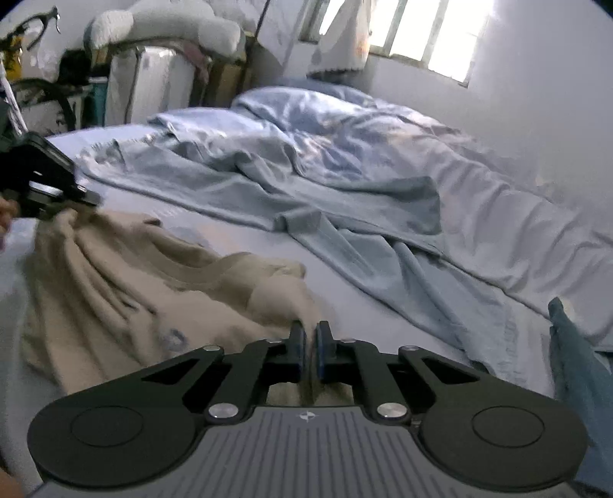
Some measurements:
Find which of the spot at pixel x=157, y=52 and the spot at pixel x=392, y=196 lies farther from the camera.
Answer: the spot at pixel x=157, y=52
i need the depth for the spot at pixel x=387, y=302
Answer: 33.4 cm
how far away is the spot at pixel x=190, y=232 from the camera in this shot
Answer: 34.6 cm
How far into the scene is the spot at pixel x=266, y=158, counting from the camera?
Answer: 60.2 cm
I need to know which of the spot at pixel x=530, y=317 and the spot at pixel x=295, y=168 is farther from the camera.
Answer: the spot at pixel x=295, y=168
Checking: how far is the spot at pixel x=387, y=302 from the spot at pixel x=157, y=52?
Answer: 128.1 cm
